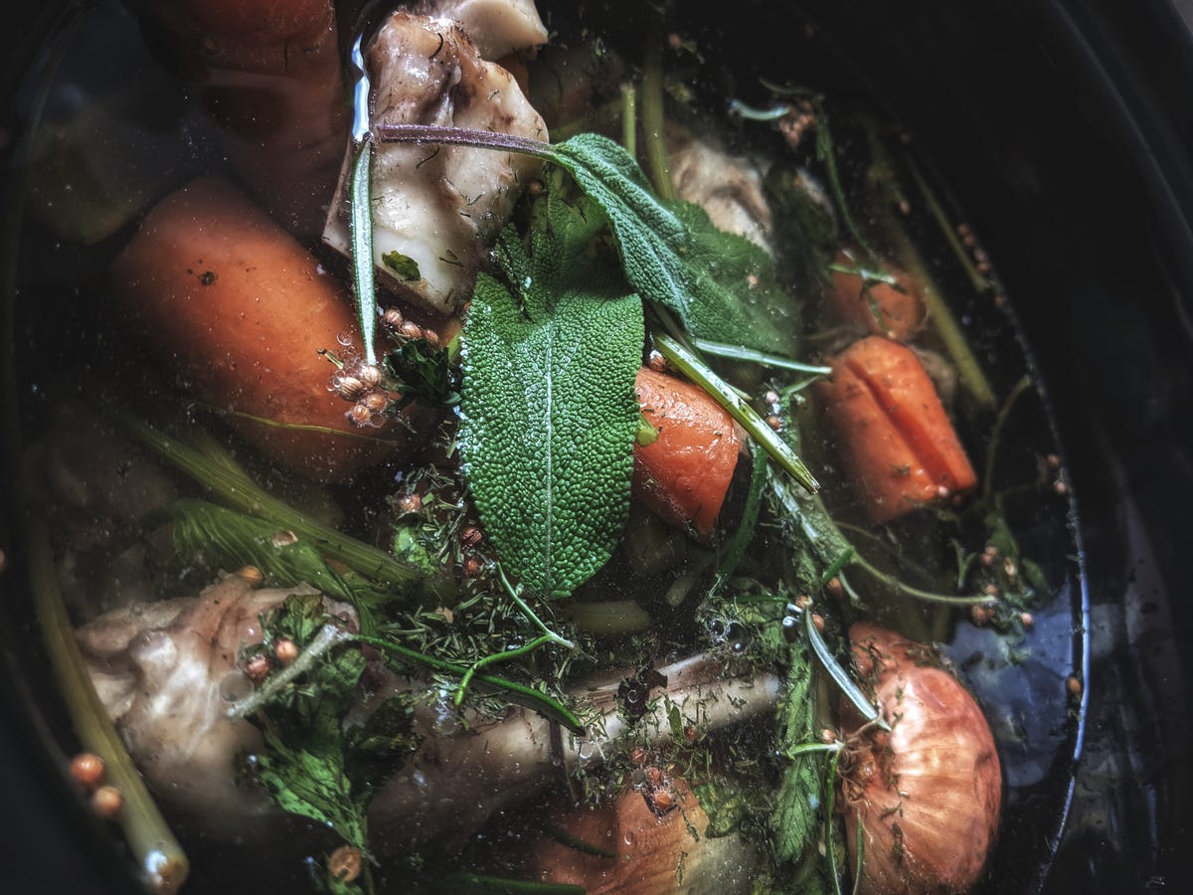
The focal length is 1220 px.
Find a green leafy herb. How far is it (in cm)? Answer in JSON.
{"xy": [655, 239], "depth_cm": 24.0}
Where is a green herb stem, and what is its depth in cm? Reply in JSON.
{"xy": [281, 512], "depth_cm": 21.6}
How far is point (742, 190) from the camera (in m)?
0.296
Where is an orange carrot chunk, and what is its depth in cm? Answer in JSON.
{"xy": [246, 324], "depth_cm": 22.2}
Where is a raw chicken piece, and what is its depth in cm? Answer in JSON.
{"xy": [426, 795], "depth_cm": 21.1}
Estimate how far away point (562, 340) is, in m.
0.226
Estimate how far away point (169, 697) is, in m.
0.202
